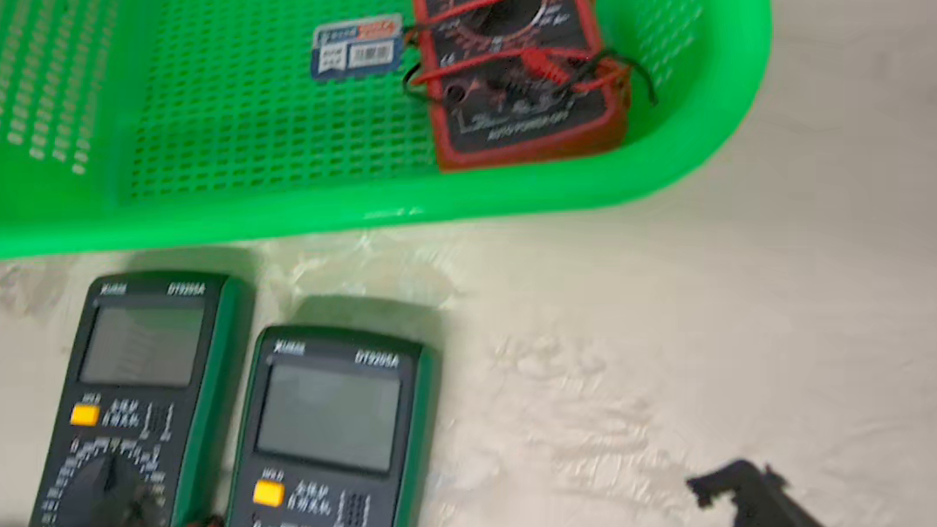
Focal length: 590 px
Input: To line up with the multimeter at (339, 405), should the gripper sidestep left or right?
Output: left
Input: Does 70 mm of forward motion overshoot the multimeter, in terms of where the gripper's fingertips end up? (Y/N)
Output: N
